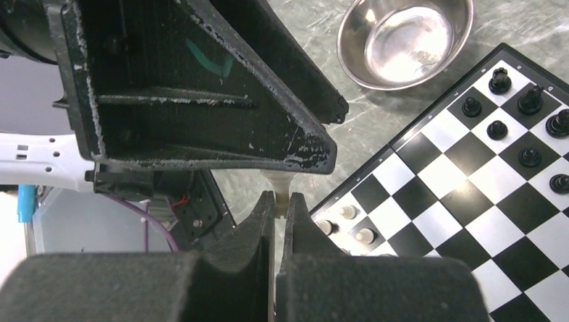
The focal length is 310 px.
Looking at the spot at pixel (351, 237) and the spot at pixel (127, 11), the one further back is the spot at pixel (351, 237).
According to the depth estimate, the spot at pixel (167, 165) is 111 mm from the camera.
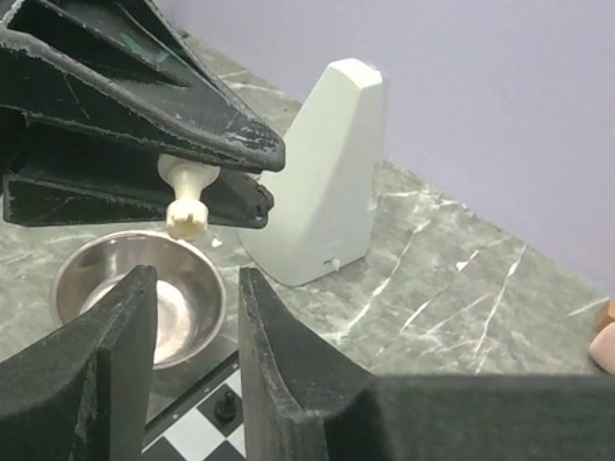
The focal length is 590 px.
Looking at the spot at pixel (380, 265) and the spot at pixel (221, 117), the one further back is the spot at pixel (380, 265).
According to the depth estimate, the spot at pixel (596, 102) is 586 mm from the camera.
